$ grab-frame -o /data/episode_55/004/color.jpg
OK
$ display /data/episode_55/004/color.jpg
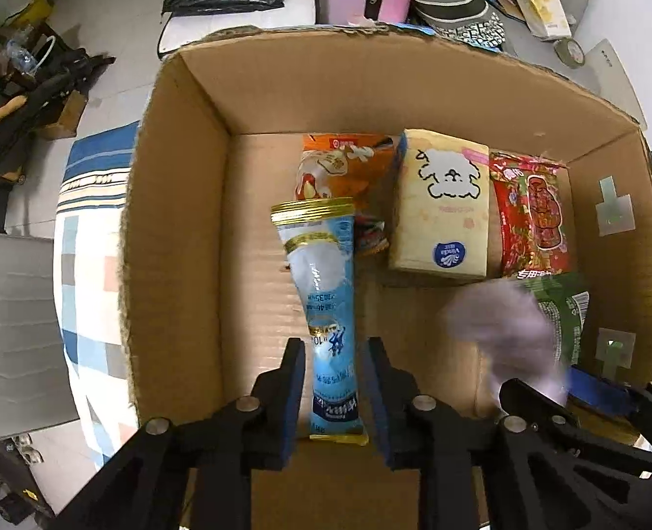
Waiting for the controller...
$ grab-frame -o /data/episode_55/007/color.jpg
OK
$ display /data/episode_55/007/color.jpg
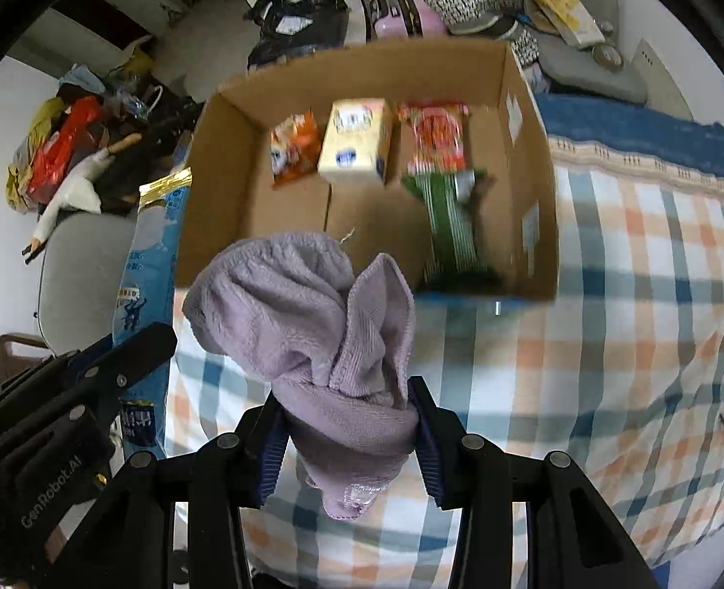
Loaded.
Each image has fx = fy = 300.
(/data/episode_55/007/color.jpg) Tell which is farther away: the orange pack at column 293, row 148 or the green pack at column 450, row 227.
The orange pack
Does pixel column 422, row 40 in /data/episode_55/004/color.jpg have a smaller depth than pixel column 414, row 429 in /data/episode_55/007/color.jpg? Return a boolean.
False
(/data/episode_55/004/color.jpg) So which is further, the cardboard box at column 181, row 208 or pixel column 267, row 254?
Pixel column 267, row 254
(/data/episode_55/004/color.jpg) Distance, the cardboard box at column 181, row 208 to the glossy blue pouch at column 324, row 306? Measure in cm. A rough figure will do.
10 cm
